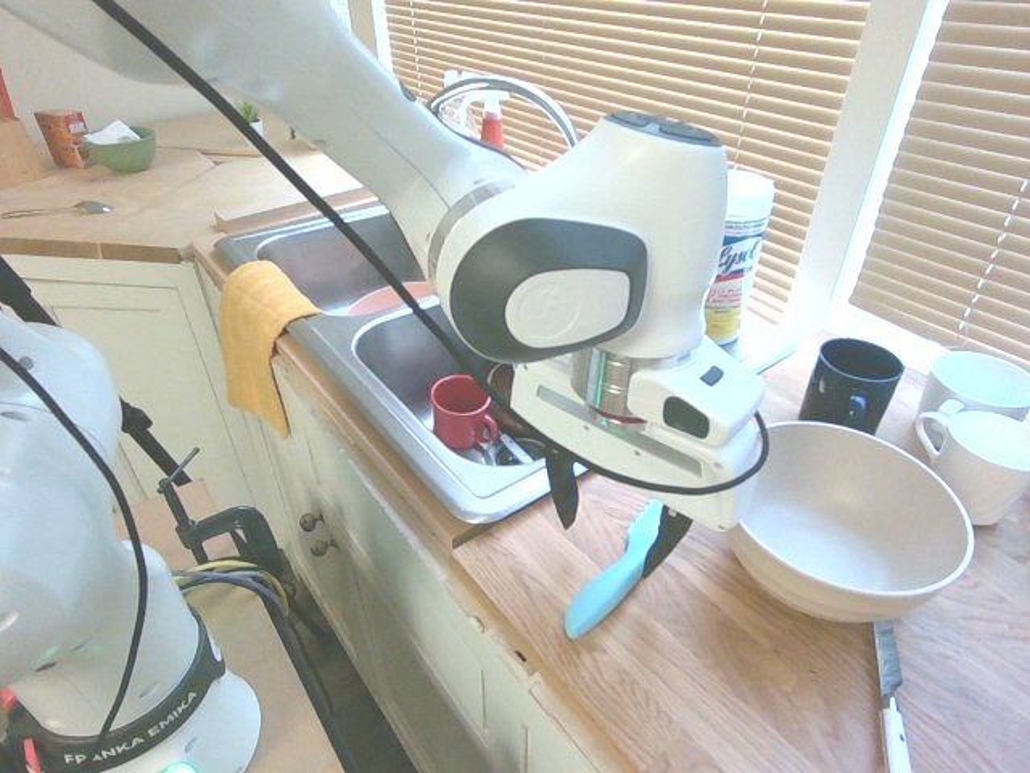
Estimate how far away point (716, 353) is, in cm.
43.0
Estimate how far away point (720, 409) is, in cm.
38.8
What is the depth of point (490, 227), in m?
0.323
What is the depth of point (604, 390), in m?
0.415
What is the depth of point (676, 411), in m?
0.395
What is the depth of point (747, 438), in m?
0.412
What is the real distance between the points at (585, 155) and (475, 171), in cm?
7.4
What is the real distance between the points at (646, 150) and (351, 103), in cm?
16.6
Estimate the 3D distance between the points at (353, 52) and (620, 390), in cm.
24.8
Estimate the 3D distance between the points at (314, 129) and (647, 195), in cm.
19.0
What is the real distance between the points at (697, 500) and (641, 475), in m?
0.045
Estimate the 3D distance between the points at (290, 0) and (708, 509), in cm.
37.2
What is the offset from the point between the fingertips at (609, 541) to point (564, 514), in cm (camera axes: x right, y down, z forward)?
-3.8, -2.2, 0.9
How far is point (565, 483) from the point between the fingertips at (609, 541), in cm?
6.6
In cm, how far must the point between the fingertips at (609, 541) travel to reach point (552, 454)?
9.3
